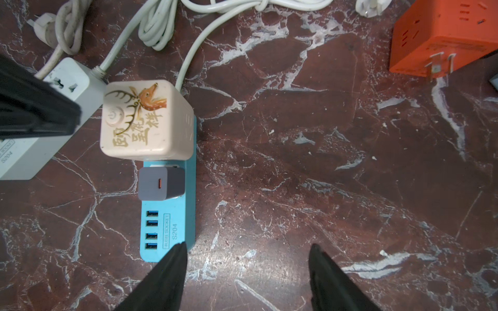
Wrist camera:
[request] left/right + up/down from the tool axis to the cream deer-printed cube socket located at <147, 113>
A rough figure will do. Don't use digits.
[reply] Left by eight centimetres, then up by five centimetres.
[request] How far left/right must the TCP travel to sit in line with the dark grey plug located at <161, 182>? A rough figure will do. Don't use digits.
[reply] Left by eight centimetres.
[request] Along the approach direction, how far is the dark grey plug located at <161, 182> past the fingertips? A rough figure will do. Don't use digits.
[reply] Seven centimetres.
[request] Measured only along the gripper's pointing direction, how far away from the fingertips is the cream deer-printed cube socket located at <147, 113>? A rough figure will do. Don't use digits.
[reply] Seven centimetres.
